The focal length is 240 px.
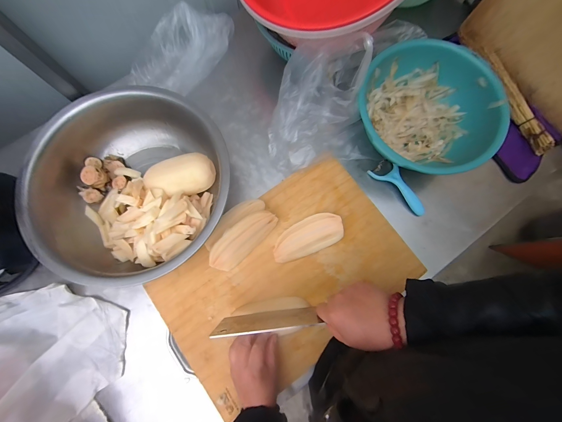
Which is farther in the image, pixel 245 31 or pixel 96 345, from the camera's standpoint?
pixel 245 31

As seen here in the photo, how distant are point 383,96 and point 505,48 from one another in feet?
1.079

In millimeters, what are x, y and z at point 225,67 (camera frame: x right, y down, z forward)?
(-138, -356, 607)

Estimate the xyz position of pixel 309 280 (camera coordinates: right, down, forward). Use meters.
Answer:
(0.057, 0.138, 0.485)

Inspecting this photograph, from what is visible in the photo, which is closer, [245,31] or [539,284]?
[539,284]

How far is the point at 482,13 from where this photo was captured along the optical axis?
575 millimetres

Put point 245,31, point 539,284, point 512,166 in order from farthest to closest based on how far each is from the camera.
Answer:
1. point 245,31
2. point 512,166
3. point 539,284

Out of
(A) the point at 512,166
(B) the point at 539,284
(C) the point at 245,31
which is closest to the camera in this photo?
(B) the point at 539,284

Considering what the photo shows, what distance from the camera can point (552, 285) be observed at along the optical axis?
0.793 ft

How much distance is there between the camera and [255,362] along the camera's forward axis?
15.29 inches

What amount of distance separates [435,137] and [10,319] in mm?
944

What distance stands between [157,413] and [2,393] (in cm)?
25.7

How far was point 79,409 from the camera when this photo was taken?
1.462 ft

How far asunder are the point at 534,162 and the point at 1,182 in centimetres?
118.2

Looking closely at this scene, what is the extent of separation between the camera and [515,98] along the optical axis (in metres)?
0.553

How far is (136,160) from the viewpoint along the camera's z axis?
0.566 metres

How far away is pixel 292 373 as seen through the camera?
441 millimetres

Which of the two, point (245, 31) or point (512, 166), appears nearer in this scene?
point (512, 166)

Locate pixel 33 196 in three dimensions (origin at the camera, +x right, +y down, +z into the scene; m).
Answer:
(-0.445, -0.026, 0.438)

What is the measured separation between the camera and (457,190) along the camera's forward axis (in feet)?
1.795

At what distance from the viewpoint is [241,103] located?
58.5 centimetres

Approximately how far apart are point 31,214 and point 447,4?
111.3cm

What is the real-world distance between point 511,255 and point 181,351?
152.7cm
